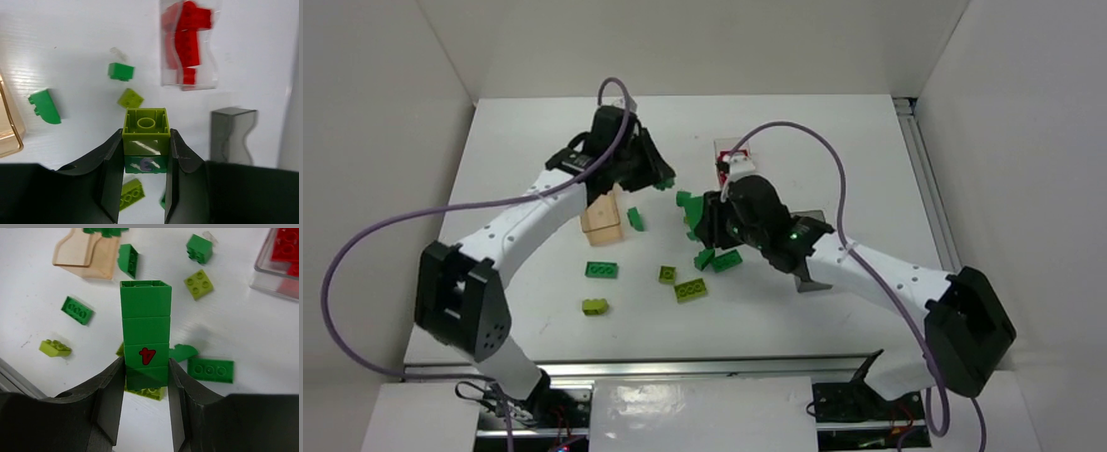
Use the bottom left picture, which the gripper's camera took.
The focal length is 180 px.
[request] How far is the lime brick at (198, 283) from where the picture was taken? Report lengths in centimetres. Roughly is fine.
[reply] It's about 27 centimetres away.
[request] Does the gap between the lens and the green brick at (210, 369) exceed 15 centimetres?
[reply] yes
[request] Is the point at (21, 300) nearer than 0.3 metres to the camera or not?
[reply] no
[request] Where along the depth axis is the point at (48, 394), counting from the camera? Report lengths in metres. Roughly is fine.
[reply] I'd estimate 0.37 metres.
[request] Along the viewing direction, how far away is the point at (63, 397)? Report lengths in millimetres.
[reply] Estimated at 70 millimetres.
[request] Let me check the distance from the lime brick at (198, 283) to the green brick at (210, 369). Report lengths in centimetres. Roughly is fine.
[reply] It's about 13 centimetres.
